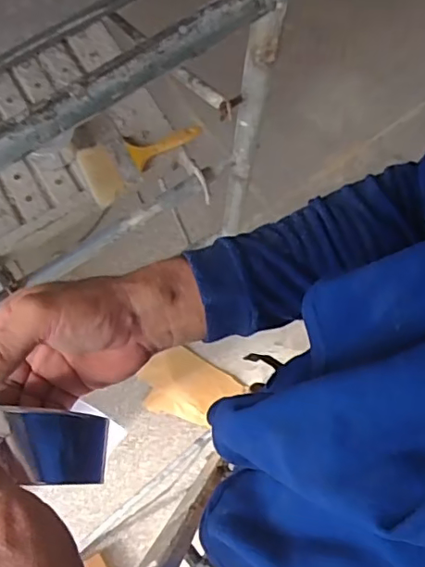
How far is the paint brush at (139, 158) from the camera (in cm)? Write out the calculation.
Edge pixels: (98, 205), (198, 126)
Actual span parallel to the image plane ≈ 22.7 cm
Apparent span = √((198 - 98)² + (205 - 126)²) = 127 px
Focal length ≈ 540 px
Distance = focal length · actual span / apparent span = 540 · 22.7 / 127 = 96.5 cm
